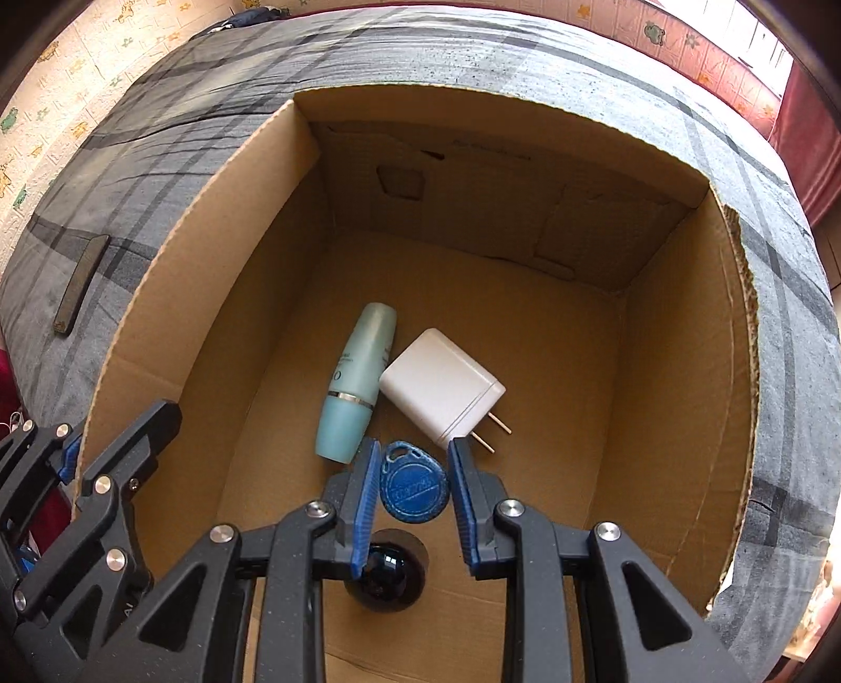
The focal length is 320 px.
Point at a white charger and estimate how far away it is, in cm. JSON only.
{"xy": [439, 387], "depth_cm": 15.0}
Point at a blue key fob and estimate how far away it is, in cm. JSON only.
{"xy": [413, 480], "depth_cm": 11.4}
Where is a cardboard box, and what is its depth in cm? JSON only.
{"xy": [582, 261], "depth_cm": 17.4}
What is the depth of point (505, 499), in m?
0.083
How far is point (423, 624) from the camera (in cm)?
13.9
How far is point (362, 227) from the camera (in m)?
0.211
